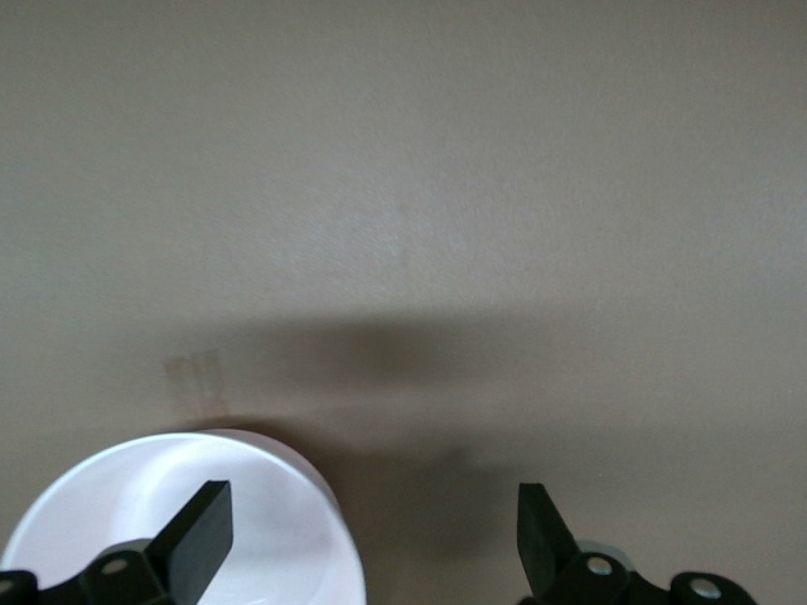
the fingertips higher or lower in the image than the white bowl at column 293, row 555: Higher.
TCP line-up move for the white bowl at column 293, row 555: Left 3.7 centimeters, down 4.3 centimeters.
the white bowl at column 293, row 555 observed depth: 20.1 centimeters.
